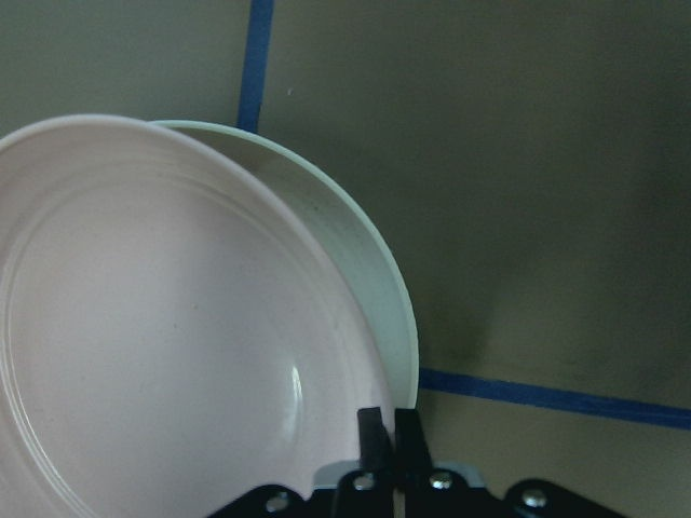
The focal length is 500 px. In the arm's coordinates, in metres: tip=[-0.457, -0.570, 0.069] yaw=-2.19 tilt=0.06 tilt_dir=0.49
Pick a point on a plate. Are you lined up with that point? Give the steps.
Plate: pixel (190, 364)
Where the gripper would land: (385, 385)
Error right in the image ~ -0.074 m
Error up in the image ~ 0.017 m
Image right, in the arm's axes = (cos(yaw), sin(yaw)) = (cos(-2.19), sin(-2.19)) = (-0.580, -0.814)
Image up, in the arm's axes = (-sin(yaw), cos(yaw)) = (0.814, -0.580)
Move = error right * image right + error up * image up = -0.074 * (-0.580, -0.814) + 0.017 * (0.814, -0.580) = (0.057, 0.050) m
New position = tip + move = (-0.457, -0.570) + (0.057, 0.050) = (-0.400, -0.520) m
Distance to move = sqrt(0.057**2 + 0.050**2) = 0.076 m
Lined up (within 0.02 m)? 0.076 >= 0.02, so no
